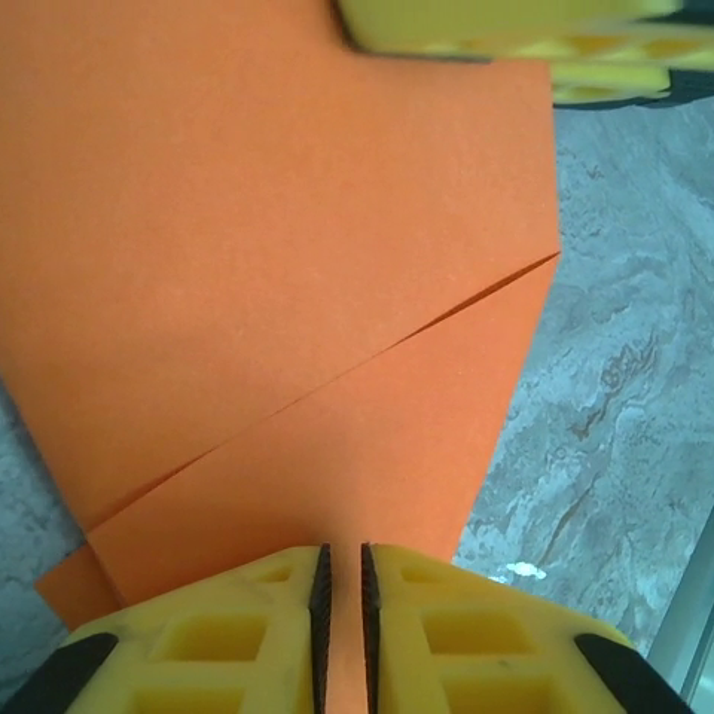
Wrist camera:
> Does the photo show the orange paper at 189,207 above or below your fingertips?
above
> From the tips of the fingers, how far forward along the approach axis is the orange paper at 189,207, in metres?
0.014 metres
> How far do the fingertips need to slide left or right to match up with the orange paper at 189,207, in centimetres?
2.2 centimetres left
